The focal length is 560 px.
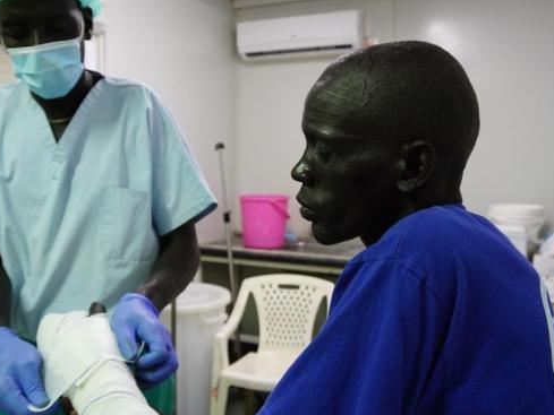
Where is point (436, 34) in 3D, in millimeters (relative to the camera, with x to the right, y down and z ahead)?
(914, -992, 3255)

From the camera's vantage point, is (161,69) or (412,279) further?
(161,69)

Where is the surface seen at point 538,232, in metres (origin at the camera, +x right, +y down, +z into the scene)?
(1.35, 0.13, 2.93)

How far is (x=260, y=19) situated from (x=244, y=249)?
154 cm

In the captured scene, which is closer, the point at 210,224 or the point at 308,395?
the point at 308,395

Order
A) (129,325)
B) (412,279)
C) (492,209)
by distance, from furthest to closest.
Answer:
(492,209), (129,325), (412,279)

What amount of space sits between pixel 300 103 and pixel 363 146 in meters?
3.14

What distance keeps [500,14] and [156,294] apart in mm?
2736

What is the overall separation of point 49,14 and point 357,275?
0.92m

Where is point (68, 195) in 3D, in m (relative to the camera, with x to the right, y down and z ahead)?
(-0.44, -0.03, 1.18)

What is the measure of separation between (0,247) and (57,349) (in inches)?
15.5

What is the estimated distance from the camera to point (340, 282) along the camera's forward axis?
531mm

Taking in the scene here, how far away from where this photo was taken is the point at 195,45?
132 inches

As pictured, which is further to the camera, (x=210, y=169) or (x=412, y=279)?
(x=210, y=169)

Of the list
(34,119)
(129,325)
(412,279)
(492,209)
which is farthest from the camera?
(492,209)

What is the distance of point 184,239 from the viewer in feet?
4.19

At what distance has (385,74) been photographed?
53 centimetres

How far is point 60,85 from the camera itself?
1.18m

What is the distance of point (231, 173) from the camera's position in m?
3.79

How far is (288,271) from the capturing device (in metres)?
3.07

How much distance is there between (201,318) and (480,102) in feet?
6.36

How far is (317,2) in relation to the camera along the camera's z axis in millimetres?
3497

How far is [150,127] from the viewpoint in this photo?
4.03 feet
